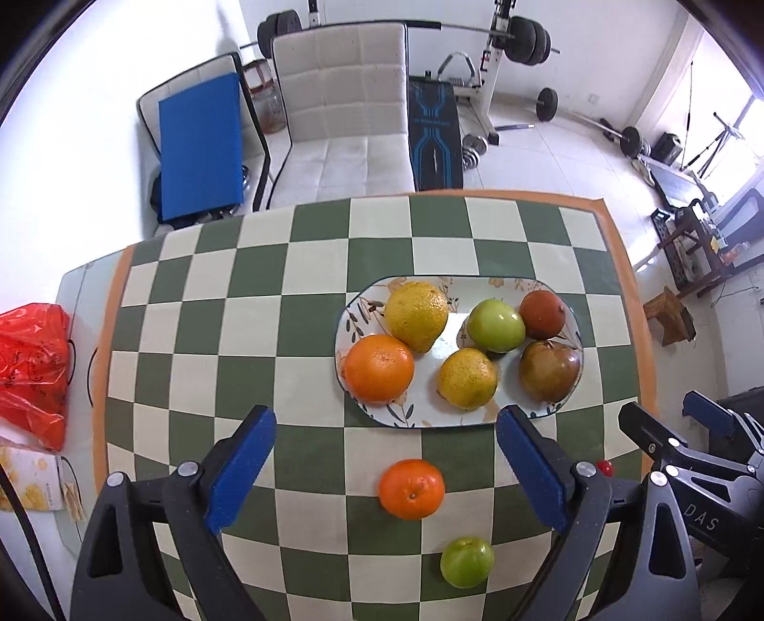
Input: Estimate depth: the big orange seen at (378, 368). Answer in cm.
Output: 24.9 centimetres
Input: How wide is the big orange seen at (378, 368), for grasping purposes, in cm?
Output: 6.5 centimetres
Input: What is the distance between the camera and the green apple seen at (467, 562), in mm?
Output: 202 millimetres
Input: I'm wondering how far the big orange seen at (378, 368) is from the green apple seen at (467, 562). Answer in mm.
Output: 211 millimetres
